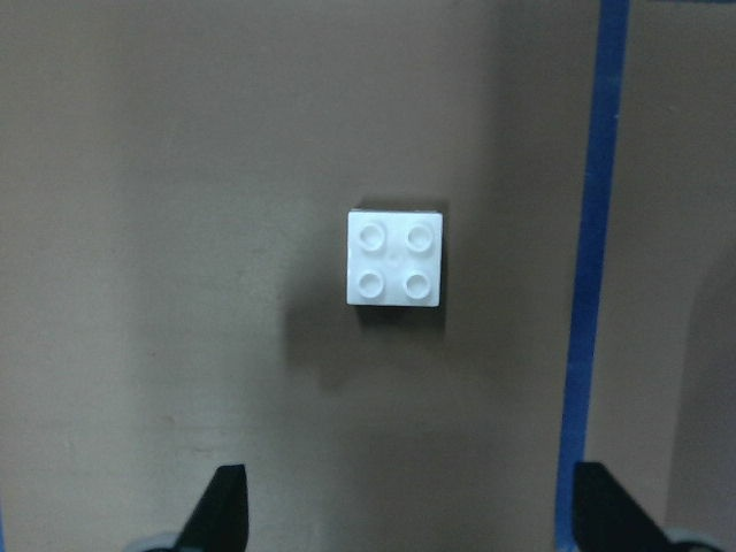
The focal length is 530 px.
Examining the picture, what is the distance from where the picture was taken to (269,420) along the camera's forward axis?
0.201m

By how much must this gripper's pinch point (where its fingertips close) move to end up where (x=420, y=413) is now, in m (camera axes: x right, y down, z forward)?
(0.006, -0.007, 0.038)

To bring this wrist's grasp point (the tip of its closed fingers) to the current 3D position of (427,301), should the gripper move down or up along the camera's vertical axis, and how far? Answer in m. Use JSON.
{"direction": "up", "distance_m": 0.050}

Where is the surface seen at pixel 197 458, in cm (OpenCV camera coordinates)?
(-6.8, 7.0, 20.4)

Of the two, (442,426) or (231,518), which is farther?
(442,426)

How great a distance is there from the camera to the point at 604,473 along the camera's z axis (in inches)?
5.35

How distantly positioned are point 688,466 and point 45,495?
248 mm

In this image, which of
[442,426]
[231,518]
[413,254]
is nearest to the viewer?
[231,518]

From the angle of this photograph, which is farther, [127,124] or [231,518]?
[127,124]

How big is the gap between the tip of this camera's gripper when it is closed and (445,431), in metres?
0.042

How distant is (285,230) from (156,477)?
0.359 ft

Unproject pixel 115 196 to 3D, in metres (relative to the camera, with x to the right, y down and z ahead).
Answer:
(-0.091, -0.028, 0.189)

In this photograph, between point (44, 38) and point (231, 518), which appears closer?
point (231, 518)

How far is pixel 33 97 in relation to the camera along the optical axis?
0.184 meters

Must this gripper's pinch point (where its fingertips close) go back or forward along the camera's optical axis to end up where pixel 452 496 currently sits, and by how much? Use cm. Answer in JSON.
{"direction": "forward", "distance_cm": 4.3}

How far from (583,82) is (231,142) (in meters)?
0.121

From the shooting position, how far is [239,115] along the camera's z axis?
18.3 centimetres

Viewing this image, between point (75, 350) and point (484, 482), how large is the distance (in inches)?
6.37

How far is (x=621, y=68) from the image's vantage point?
6.95 inches

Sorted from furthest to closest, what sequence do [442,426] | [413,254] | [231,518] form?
1. [442,426]
2. [413,254]
3. [231,518]

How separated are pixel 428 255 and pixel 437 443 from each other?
74mm

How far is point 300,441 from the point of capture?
20.2 centimetres

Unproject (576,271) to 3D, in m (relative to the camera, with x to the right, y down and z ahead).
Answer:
(0.072, -0.001, 0.188)

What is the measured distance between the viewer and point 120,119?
18.4 cm

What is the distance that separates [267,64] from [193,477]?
6.12 inches

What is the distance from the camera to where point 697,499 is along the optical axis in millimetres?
200

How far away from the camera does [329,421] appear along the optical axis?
0.200 m
